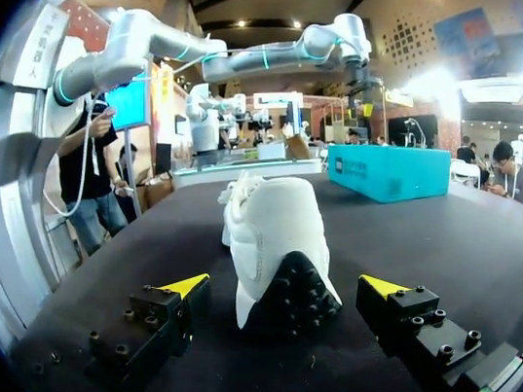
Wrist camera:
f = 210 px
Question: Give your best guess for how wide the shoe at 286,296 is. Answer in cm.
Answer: 6.5 cm

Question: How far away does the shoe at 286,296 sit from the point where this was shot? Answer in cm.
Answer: 12.4 cm

